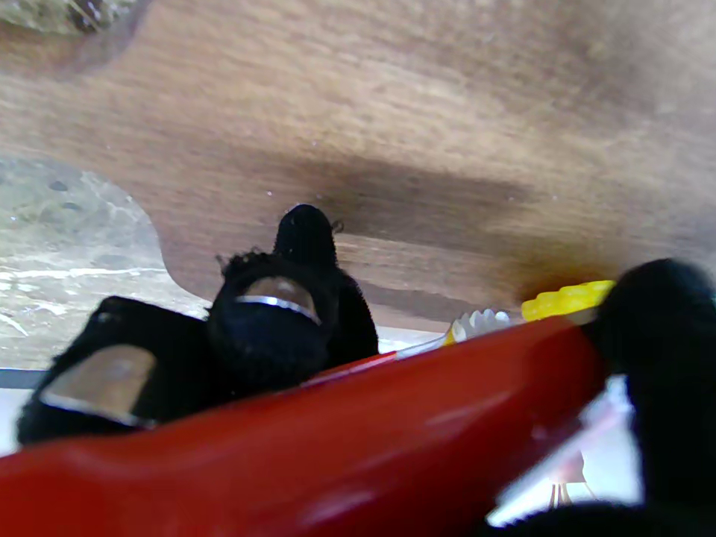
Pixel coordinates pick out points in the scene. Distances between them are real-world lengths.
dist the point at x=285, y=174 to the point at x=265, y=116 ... 2 cm.
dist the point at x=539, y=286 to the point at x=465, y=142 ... 12 cm.
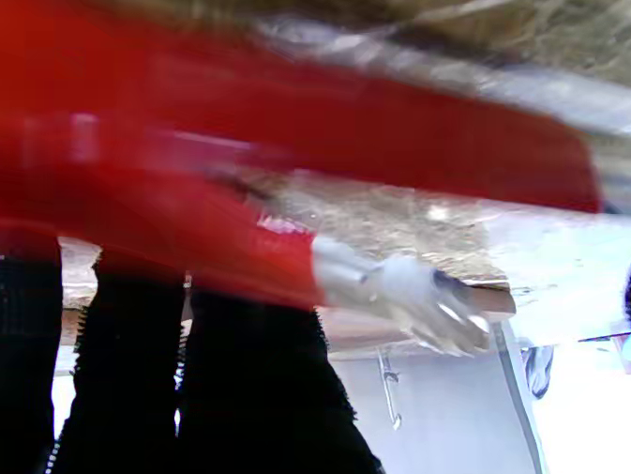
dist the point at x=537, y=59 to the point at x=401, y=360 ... 99 cm.
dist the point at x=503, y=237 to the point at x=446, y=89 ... 12 cm.
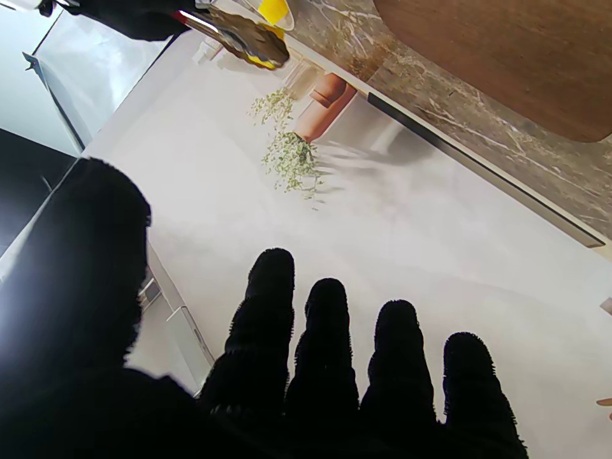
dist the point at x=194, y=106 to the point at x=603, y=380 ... 112 cm.
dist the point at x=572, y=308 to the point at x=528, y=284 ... 6 cm.
